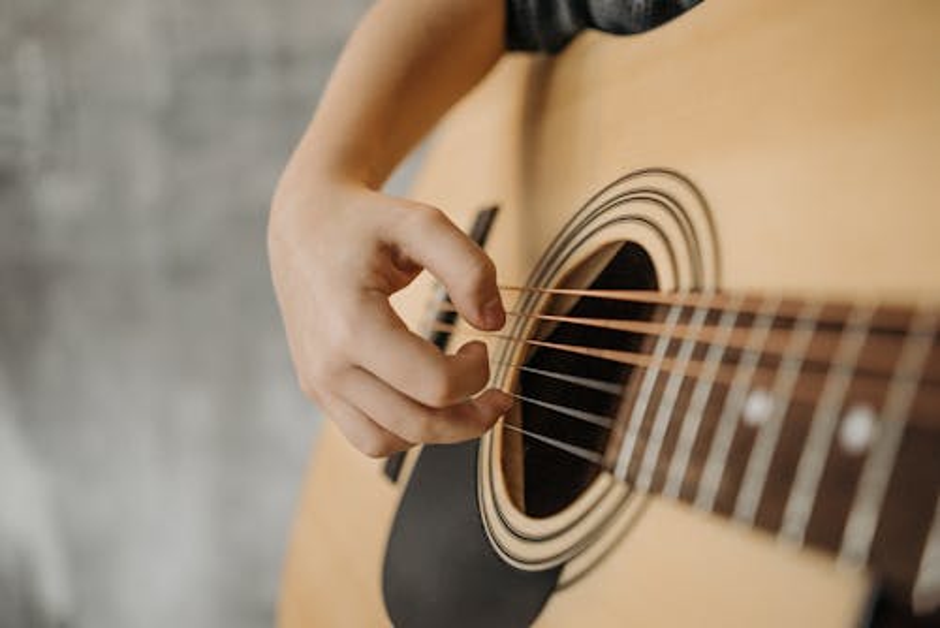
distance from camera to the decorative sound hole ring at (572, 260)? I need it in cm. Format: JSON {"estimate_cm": 48.1}
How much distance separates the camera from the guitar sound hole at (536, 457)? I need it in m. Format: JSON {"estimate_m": 0.479}
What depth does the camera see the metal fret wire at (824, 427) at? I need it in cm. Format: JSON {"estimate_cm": 33.4}
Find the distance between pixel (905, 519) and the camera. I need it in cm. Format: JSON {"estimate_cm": 31.6}
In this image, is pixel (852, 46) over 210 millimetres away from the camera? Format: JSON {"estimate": true}
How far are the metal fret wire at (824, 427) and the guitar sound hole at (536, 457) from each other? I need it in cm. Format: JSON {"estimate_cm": 15.9}
